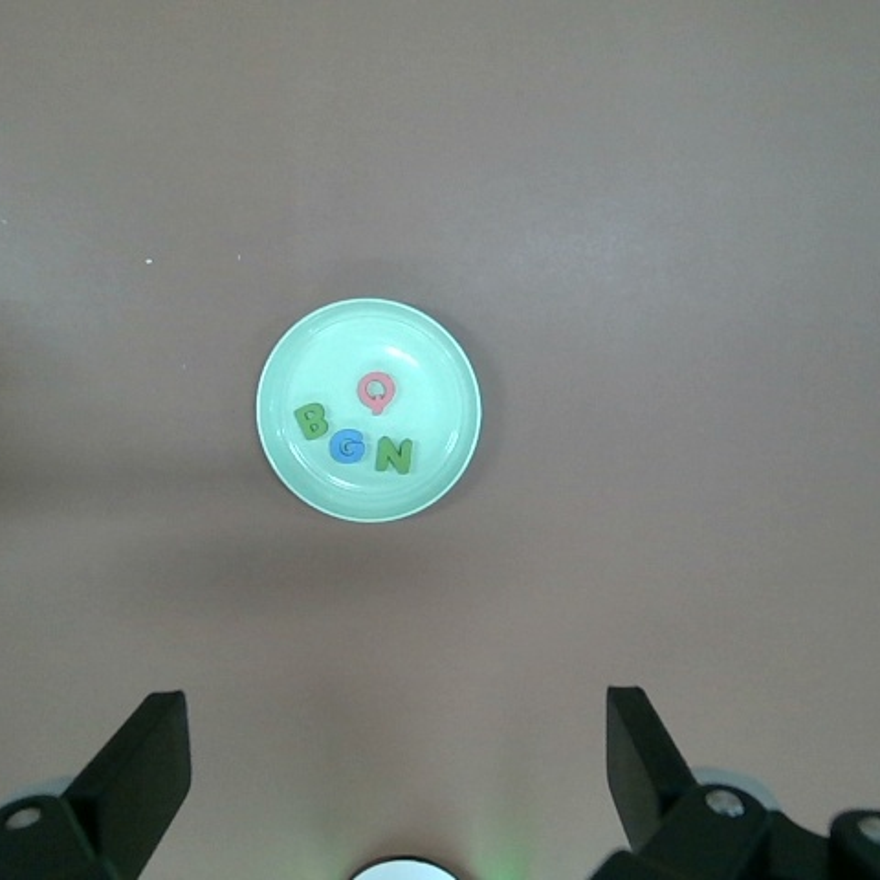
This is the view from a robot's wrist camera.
* **the green plate near (x=369, y=395) width estimate:** 0.198 m
* **the small green letter near (x=393, y=457) z-depth:** 0.650 m
* **3D distance between the green plate near (x=369, y=395) and the small green letter near (x=393, y=457):** 0.061 m
* **the green plate near (x=369, y=395) range from camera:** 0.644 m
